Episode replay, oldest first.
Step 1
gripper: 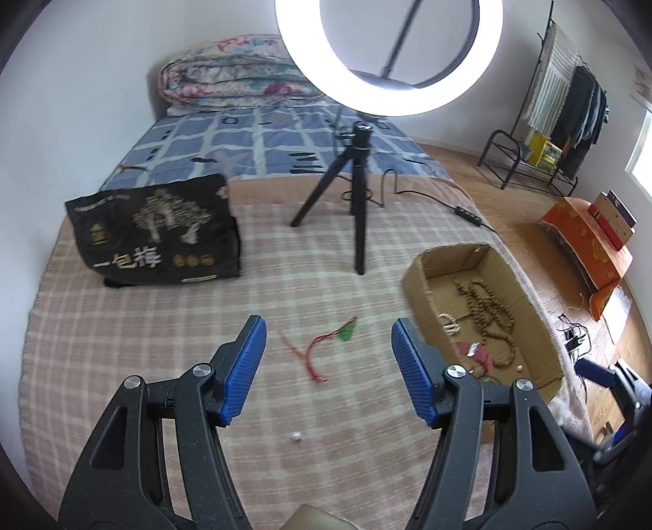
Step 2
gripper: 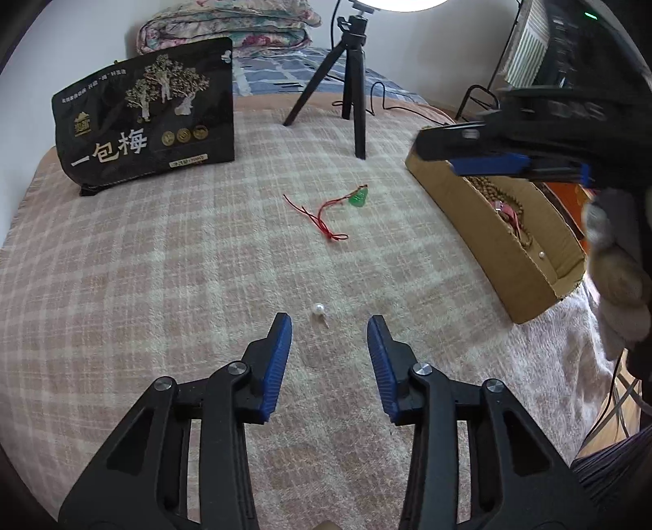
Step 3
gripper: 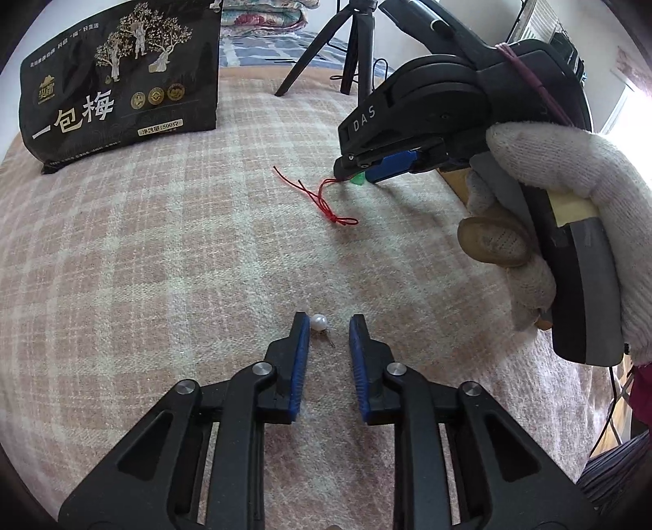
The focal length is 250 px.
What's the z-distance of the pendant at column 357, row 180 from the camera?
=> About 203 mm.
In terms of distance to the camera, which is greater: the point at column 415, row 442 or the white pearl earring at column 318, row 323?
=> The more distant is the white pearl earring at column 318, row 323.
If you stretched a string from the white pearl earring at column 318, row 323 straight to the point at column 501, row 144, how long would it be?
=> About 112 mm apart.
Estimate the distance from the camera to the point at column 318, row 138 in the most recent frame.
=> I'd say 228 mm.
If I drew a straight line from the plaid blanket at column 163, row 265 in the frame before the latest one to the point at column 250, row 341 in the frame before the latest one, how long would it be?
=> Somewhere around 100 mm.
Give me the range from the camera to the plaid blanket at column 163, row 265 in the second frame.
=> The plaid blanket at column 163, row 265 in the second frame sits about 178 mm away.
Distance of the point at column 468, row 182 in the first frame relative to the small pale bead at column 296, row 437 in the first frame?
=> Looks like 1681 mm.
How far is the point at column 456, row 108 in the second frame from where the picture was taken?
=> I'd say 1772 mm.
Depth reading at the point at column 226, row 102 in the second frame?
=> Roughly 214 mm from the viewpoint.
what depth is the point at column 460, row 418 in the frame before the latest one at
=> Depth: 62 mm.
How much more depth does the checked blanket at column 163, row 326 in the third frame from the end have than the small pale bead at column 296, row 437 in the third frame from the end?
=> The checked blanket at column 163, row 326 in the third frame from the end is 53 mm farther back.
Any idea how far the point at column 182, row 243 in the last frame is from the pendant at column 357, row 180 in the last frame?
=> I'd say 143 mm.
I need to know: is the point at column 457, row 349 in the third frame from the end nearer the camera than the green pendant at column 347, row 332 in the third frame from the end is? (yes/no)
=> Yes.
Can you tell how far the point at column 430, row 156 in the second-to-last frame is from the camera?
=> It's about 119 mm away.
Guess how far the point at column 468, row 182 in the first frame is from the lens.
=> It's about 1408 mm away.
